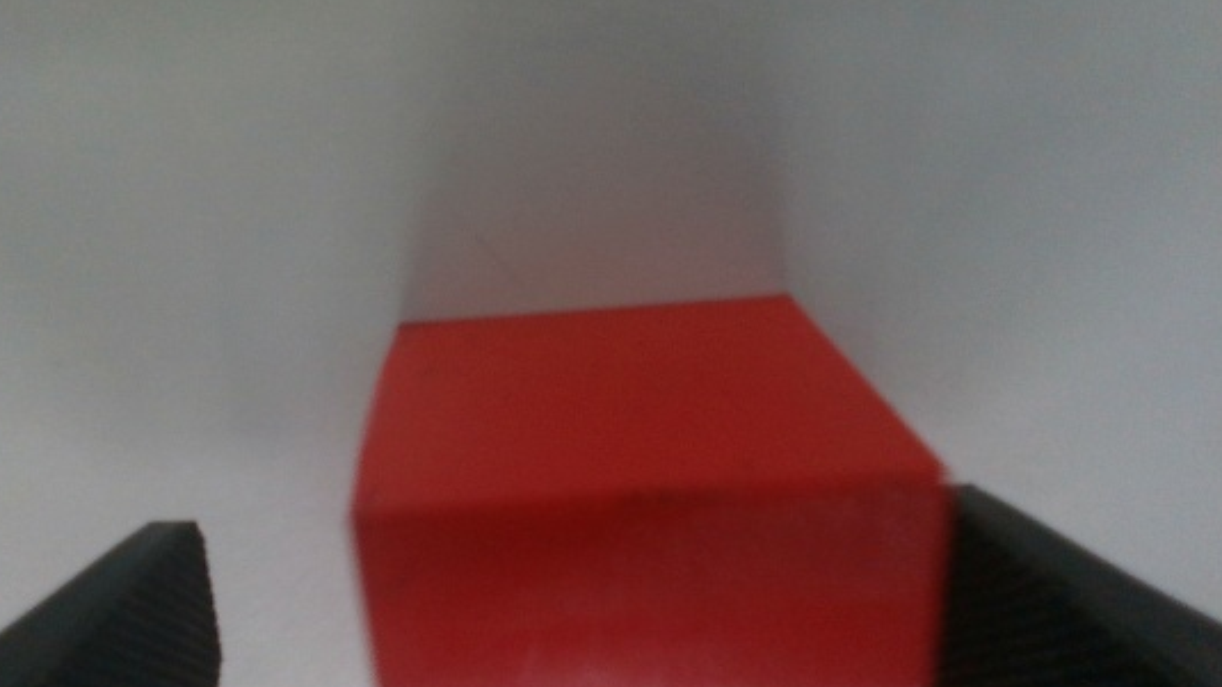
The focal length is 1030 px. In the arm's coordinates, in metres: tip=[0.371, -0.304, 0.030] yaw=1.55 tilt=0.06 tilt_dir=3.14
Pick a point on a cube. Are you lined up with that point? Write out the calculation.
Cube: at (640, 512)
Where the gripper would land: (557, 582)
Error right in the picture ~ 0.007 m
Error up in the picture ~ 0.021 m
Picture right, in the arm's axes = (cos(yaw), sin(yaw)) = (cos(1.55), sin(1.55)) = (0.021, 1.000)
Picture up, in the arm's axes = (-sin(yaw), cos(yaw)) = (-1.000, 0.021)
Move = error right * picture right + error up * picture up = 0.007 * (0.021, 1.000) + 0.021 * (-1.000, 0.021) = (-0.021, 0.007) m
Goal = tip + move = (0.371, -0.304) + (-0.021, 0.007) = (0.350, -0.297) m
Distance to move = sqrt((-0.021)**2 + 0.007**2) = 0.022 m
Lined up (within 0.02 m)? 0.022 >= 0.02, so no
